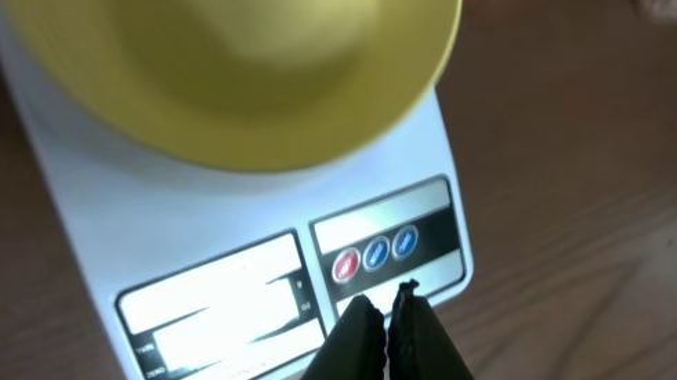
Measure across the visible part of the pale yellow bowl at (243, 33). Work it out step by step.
Actual size ~ 10.5 cm
Edge pixels: (26, 43), (452, 43)
Size in pixels = 452 - 26 = 426 px
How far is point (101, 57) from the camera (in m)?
0.118
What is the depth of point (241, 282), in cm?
17.4
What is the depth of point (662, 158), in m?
0.301
